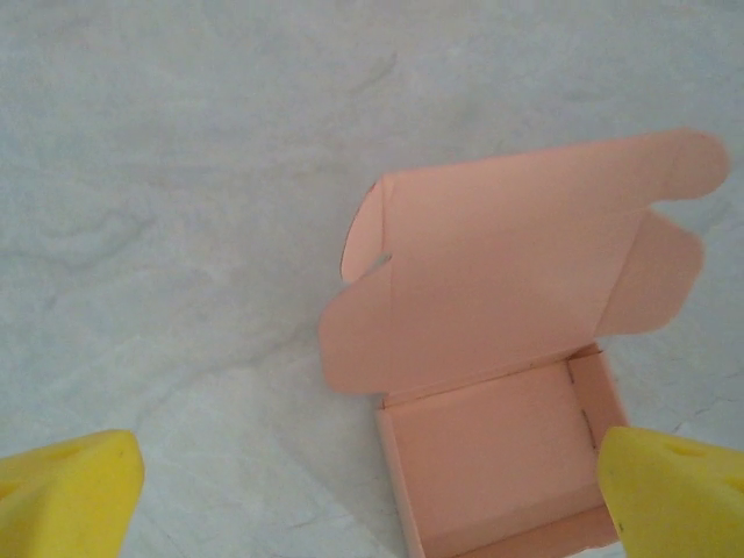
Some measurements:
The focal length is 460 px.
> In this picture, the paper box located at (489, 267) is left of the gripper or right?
right
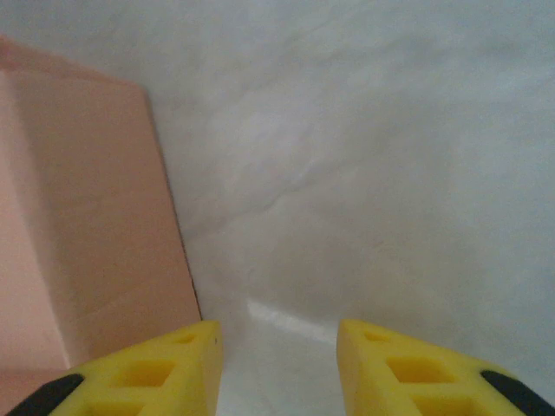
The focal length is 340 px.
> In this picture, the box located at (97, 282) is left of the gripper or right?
left
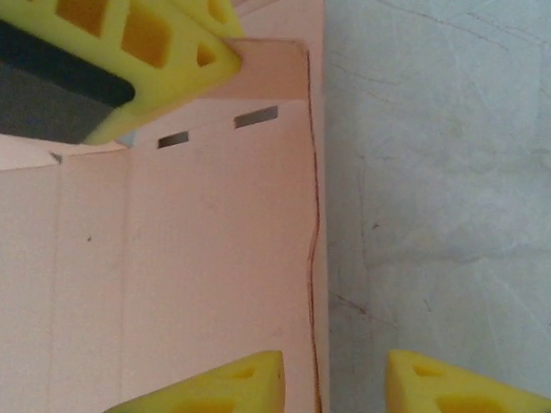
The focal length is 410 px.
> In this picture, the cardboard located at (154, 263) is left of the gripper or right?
left
